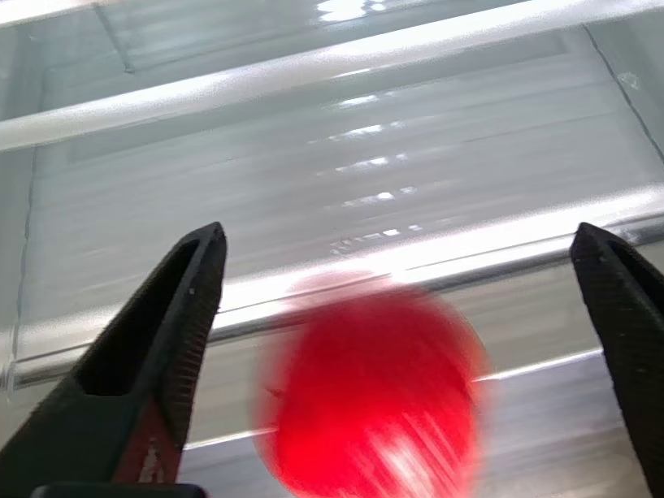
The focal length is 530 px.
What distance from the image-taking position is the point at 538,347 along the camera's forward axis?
31.5cm

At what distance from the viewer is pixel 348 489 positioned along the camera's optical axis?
15.8 centimetres

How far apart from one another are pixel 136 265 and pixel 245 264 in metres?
0.060

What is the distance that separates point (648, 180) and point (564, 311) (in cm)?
9.2

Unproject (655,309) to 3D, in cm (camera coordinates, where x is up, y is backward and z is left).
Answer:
(-1.1, -9.2, -5.7)

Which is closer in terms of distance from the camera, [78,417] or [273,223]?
[78,417]

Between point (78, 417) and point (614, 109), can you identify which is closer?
point (78, 417)

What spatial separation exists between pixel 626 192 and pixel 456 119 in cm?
11.0

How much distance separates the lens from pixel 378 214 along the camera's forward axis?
31.1 centimetres

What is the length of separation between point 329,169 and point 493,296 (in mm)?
130

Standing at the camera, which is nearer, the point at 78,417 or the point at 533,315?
the point at 78,417

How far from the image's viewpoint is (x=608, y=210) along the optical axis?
1.021 feet

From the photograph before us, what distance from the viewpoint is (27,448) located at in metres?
0.068

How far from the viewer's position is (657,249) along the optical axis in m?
0.321

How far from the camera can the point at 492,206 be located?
30.9 centimetres

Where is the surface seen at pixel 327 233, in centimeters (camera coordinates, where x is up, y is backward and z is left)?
(0.9, -31.0, 0.4)

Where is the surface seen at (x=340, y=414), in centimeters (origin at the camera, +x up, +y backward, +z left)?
(-5.0, -16.0, -0.2)

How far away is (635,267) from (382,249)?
210 millimetres

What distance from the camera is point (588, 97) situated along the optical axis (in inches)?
12.26

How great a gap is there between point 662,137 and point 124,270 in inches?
12.67

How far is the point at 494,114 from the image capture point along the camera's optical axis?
320mm
